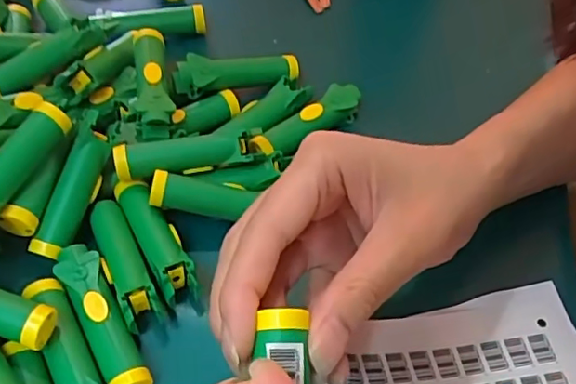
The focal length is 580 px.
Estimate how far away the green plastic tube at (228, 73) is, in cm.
36.8
